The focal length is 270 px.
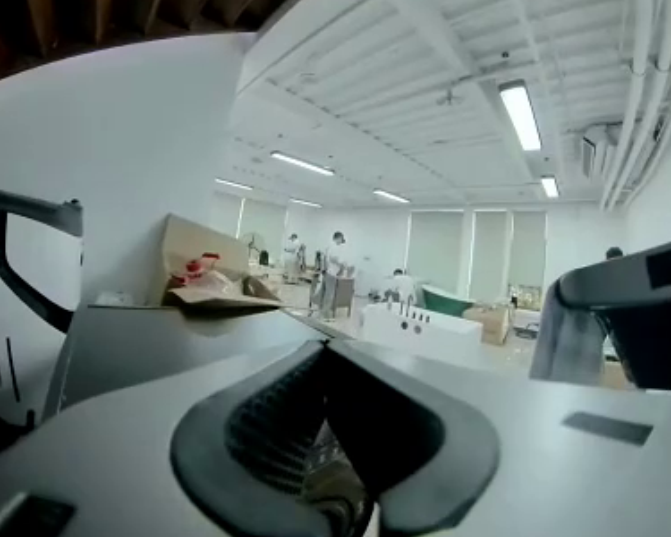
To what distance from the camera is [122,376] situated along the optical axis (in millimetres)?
330

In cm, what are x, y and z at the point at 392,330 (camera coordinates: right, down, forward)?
(74.6, 81.9, 357.7)

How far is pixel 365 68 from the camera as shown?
184.5 cm

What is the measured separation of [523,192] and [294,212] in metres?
4.653

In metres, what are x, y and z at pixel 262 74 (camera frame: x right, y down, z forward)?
(-0.564, -1.484, 1.690)

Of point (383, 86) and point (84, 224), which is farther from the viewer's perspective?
point (383, 86)

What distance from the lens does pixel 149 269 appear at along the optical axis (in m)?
1.329

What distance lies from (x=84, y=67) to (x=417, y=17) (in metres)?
1.816

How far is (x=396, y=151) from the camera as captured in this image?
11.867 ft

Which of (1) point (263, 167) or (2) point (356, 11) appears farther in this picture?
(1) point (263, 167)

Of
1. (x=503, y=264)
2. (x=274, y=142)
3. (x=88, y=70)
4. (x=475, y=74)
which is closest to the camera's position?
(x=88, y=70)

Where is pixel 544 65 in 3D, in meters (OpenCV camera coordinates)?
(1.633, -1.426, 1.390)

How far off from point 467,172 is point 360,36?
3.173m

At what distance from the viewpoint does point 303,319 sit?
2.661 feet

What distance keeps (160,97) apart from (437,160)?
365.7cm

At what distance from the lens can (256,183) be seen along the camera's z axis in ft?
15.033

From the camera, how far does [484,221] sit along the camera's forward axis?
5333 millimetres

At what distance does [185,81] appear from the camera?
119.4 cm

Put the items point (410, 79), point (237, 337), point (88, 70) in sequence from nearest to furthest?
1. point (237, 337)
2. point (88, 70)
3. point (410, 79)

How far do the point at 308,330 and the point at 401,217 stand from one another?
5463 mm

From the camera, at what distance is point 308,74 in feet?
6.542

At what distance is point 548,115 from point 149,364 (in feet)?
10.821

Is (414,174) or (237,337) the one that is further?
(414,174)
